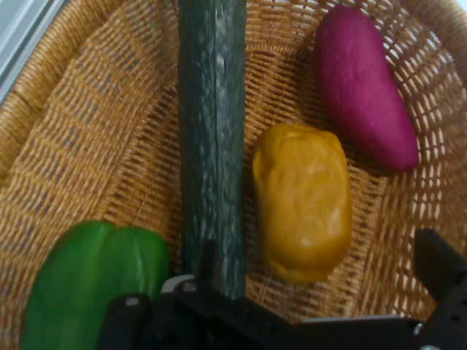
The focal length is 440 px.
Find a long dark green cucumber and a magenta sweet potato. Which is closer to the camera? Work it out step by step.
Long dark green cucumber: pixel (211, 130), depth ≈ 23.3 cm
Magenta sweet potato: pixel (364, 87), depth ≈ 26.4 cm
Comparison: 23.3 < 26.4
Closer: long dark green cucumber
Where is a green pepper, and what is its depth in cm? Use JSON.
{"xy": [87, 278], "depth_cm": 21.3}
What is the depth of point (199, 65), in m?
0.236
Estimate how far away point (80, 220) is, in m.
0.273
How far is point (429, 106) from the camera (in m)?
0.273
